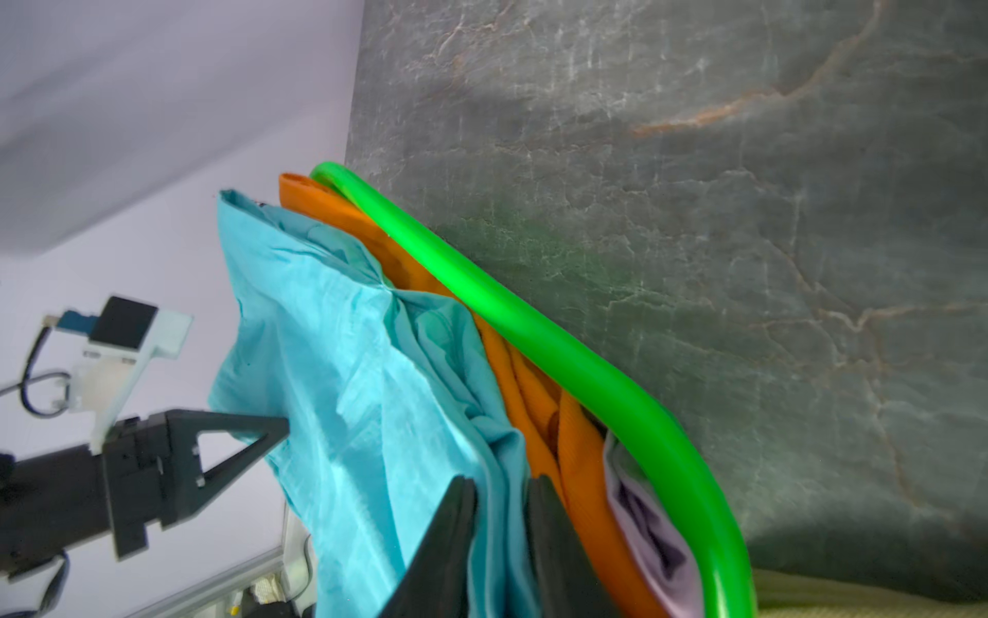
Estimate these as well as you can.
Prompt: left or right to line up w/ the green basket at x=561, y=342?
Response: right

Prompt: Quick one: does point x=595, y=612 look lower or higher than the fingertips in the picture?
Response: lower

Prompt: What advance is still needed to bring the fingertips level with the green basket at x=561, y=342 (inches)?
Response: roughly 1.9 in

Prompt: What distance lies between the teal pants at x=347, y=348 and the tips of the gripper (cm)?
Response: roughly 15.6 cm

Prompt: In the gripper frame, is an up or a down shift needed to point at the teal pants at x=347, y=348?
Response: down

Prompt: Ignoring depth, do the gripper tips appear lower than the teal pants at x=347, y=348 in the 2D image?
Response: yes

